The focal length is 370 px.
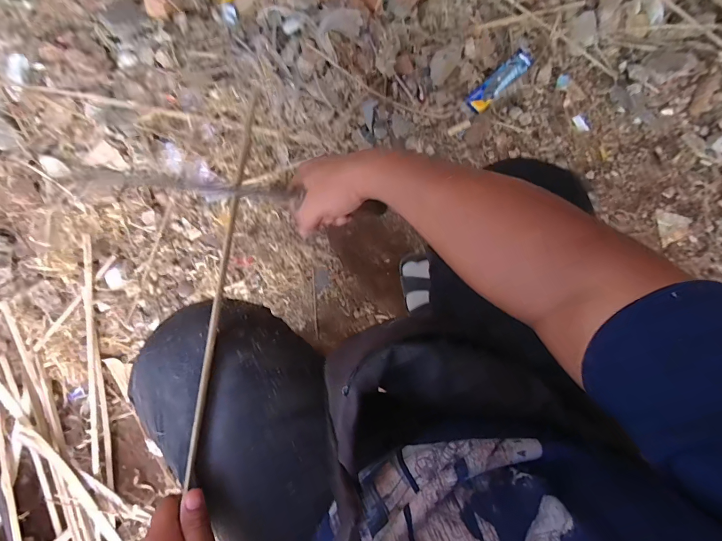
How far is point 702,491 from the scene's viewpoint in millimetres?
189

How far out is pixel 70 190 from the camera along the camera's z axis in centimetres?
80.0

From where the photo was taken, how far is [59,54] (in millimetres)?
851

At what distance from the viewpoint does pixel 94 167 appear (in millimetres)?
810

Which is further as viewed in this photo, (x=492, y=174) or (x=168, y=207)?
(x=168, y=207)

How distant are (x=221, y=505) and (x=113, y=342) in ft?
1.904

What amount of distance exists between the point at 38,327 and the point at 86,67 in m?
0.595

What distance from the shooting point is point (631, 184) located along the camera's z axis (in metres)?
0.812

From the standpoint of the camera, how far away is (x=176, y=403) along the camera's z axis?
370mm

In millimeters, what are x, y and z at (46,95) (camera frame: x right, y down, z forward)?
(-727, -406, 851)

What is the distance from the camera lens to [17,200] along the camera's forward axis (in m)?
0.810

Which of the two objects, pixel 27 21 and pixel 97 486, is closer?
pixel 97 486

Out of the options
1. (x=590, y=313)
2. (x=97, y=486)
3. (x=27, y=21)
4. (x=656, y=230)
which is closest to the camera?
(x=590, y=313)

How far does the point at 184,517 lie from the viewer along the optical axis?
321 mm

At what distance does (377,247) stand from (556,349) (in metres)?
0.555

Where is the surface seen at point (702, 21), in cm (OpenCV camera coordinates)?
(79.3, -57.8, 85.3)

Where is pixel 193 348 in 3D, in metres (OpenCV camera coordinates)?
(-0.173, 0.081, 0.381)

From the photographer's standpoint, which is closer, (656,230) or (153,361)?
(153,361)

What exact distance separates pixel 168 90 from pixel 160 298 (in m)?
0.468

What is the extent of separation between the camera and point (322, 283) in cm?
79.1

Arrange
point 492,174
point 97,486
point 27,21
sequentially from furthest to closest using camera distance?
point 27,21
point 97,486
point 492,174

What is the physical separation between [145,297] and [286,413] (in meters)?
0.568

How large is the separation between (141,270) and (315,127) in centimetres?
49.2
